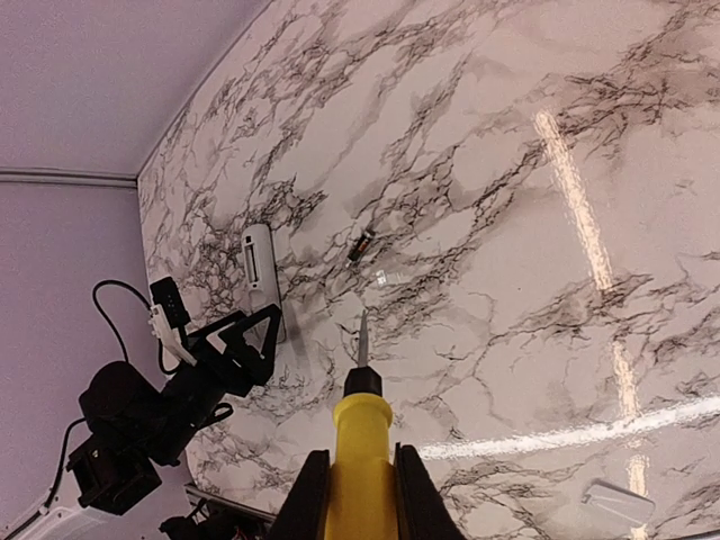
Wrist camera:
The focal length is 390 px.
| distance from camera to pixel <521, 57> (centimetres) | 25.7 |
| nearest pick (pixel <366, 470>, pixel <96, 44>) | pixel <366, 470> |
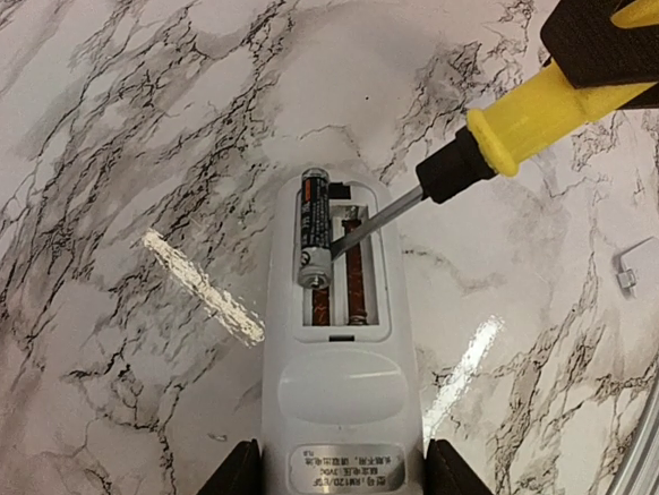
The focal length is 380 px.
| distance from camera to pixel <144, 308> (centimetres) | 14.0 |
| nearest pick (pixel <110, 469>, pixel <82, 105>) | pixel <110, 469> |
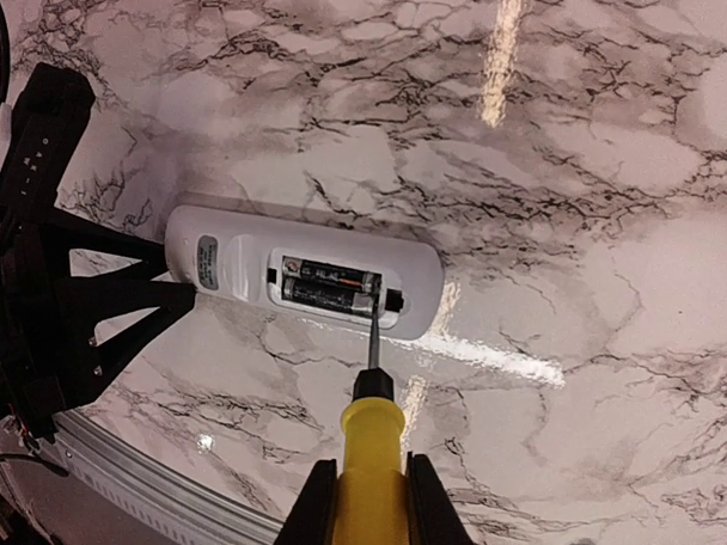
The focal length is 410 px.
| distance from camera to pixel <551, 22> (centimetres) | 13.7 |
| nearest pick (pixel <647, 51>, pixel <169, 487>) | pixel <647, 51> |
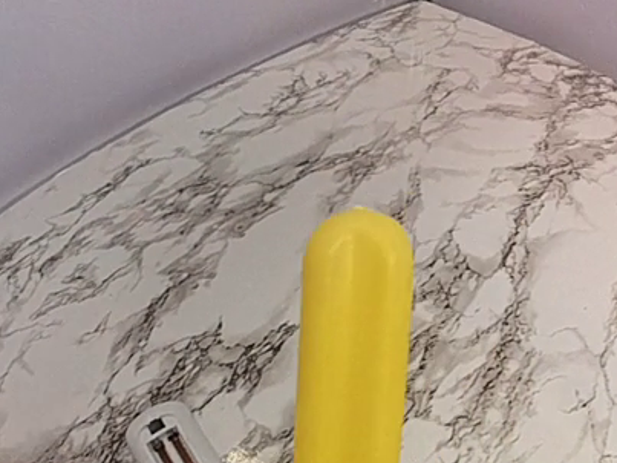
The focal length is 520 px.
| distance from camera to pixel <424, 453> (centimetres) | 28.4 |
| nearest pick (pixel <140, 49>, pixel <303, 204>) | pixel <303, 204> |
